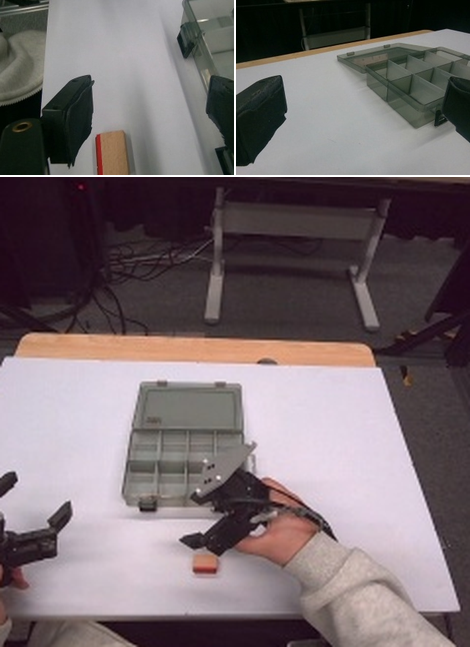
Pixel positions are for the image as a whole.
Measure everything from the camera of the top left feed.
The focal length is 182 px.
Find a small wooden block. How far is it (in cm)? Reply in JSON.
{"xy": [111, 149], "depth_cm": 14.8}
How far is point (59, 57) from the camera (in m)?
0.209
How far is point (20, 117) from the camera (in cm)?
21.1
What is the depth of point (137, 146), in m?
0.163
